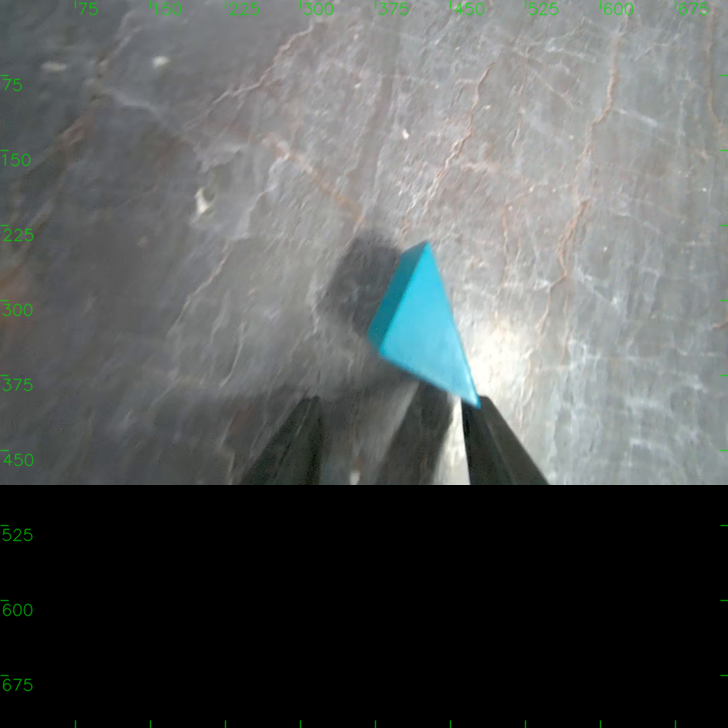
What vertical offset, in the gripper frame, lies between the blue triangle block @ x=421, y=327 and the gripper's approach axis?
It's 0.030 m up.
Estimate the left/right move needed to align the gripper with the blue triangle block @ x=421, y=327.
0.009 m to the right or so.
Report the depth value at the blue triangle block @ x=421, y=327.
Somewhere near 0.085 m.
